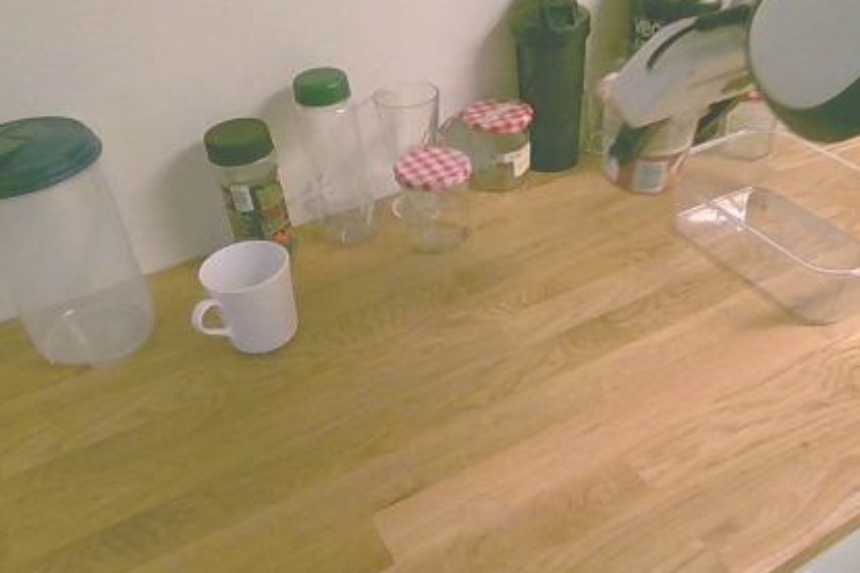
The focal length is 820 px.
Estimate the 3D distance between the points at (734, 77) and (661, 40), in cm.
8.5
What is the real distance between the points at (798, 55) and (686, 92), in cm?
17.4
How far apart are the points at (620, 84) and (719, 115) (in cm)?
15.3
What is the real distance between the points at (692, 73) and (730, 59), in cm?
3.1
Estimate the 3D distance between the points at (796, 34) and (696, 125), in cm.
31.0
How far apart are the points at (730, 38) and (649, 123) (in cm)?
10.9
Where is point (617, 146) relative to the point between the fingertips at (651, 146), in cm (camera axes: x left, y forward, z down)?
3.2, -2.2, 0.4
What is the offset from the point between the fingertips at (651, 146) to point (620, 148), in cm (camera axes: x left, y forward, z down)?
3.0, -2.4, 0.6
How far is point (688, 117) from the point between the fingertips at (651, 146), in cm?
4.0
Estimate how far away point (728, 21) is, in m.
0.520
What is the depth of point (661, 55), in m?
0.524
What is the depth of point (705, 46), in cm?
52.5
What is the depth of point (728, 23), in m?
0.522
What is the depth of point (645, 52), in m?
0.542
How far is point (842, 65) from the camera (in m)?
0.381
